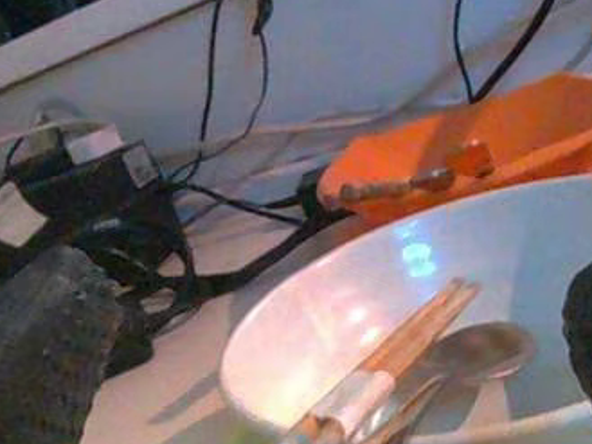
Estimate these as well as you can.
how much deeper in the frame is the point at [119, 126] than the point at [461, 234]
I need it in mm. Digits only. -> 411
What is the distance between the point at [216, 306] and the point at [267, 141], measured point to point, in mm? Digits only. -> 199
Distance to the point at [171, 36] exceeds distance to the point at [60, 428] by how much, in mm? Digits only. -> 563
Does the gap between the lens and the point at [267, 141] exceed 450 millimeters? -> Yep.
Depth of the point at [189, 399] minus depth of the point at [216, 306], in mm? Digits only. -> -120
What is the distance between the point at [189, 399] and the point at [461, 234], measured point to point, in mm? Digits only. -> 177
